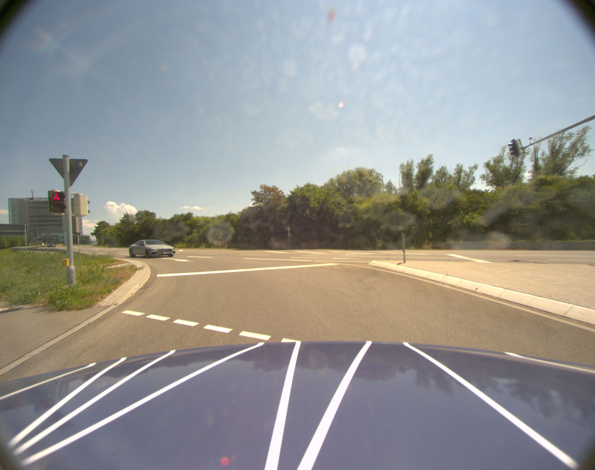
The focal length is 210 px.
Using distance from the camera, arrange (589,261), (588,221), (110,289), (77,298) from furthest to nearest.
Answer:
(588,221)
(589,261)
(110,289)
(77,298)

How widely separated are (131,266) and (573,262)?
22202mm

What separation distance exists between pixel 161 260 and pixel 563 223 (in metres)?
37.2

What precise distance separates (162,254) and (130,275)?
8.76 m

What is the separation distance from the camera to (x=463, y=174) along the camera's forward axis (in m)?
33.4

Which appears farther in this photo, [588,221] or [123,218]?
[123,218]

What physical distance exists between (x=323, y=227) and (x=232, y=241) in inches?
702

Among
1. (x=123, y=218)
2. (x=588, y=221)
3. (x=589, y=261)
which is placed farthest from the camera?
(x=123, y=218)

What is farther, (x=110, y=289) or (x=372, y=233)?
(x=372, y=233)

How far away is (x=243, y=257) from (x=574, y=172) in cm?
4580

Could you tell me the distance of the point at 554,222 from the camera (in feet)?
70.5

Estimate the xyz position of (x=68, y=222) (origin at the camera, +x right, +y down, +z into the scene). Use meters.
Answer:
(-6.00, -0.40, 5.46)

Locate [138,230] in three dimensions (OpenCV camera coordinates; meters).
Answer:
(-42.08, -1.86, 54.86)

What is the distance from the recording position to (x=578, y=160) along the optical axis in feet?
91.8

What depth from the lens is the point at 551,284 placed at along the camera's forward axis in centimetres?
542

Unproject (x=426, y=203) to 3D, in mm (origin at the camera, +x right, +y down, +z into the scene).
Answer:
(16162, -4231, 26408)

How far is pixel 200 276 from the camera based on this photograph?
27.5ft

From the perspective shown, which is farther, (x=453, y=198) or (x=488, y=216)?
(x=453, y=198)

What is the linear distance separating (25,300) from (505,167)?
150ft

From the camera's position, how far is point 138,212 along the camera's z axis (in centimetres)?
5983

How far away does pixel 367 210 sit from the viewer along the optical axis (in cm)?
2699

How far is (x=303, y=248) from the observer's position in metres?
31.2

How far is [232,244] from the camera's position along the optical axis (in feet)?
124
